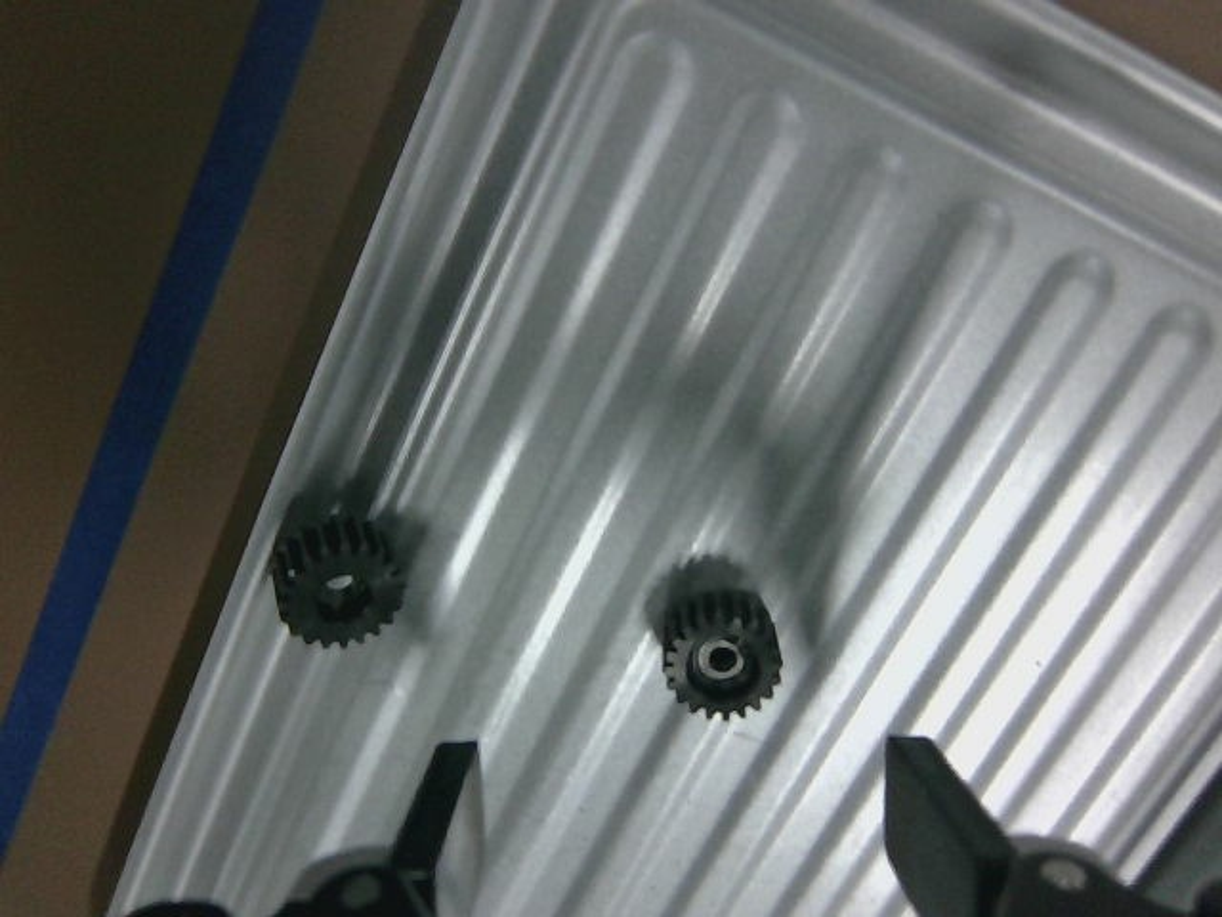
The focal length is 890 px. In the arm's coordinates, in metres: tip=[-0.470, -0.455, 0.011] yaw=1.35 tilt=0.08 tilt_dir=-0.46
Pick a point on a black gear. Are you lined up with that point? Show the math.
Black gear: pixel (337, 577)
Where the gripper would land: (676, 733)
Offset right in the image ≈ -0.060 m
Offset up in the image ≈ 0.038 m
Image right, in the arm's axes = (cos(yaw), sin(yaw)) = (cos(1.35), sin(1.35)) = (0.219, 0.976)
Image up, in the arm's axes = (-sin(yaw), cos(yaw)) = (-0.976, 0.219)
Move = offset right × image right + offset up × image up = -0.060 × (0.219, 0.976) + 0.038 × (-0.976, 0.219) = (-0.050, -0.050) m
New position = tip + move = (-0.470, -0.455) + (-0.050, -0.050) = (-0.520, -0.505) m
Length of the move = √((-0.050)² + (-0.050)²) = 0.071 m
Lined up (within 0.02 m)? 0.071 ≥ 0.02, so no
